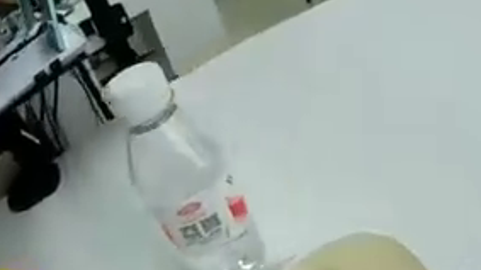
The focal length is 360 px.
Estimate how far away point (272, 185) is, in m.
0.338
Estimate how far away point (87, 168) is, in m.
0.461
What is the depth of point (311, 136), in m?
0.374
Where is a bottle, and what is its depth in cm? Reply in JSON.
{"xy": [182, 180], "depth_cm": 18.6}
